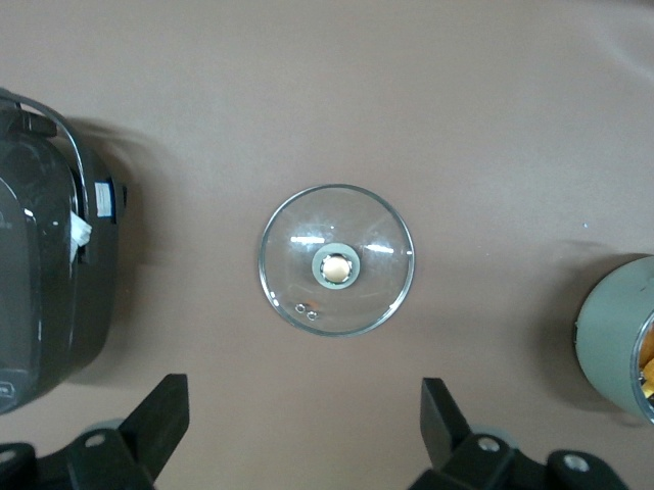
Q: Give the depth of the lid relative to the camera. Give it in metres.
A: 0.617
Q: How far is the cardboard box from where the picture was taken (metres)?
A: can't see any cardboard box
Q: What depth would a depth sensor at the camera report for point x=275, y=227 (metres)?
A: 0.616
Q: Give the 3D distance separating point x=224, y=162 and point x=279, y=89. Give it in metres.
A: 0.139
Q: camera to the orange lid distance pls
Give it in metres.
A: no orange lid in this image
